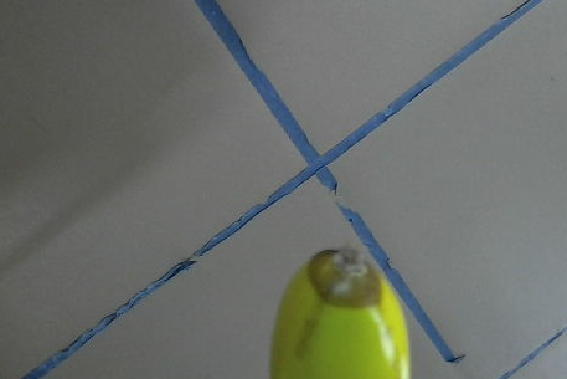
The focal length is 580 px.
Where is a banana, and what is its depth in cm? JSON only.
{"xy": [340, 360], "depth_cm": 13.1}
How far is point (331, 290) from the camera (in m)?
0.129
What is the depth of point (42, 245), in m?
0.352
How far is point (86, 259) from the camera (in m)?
0.367
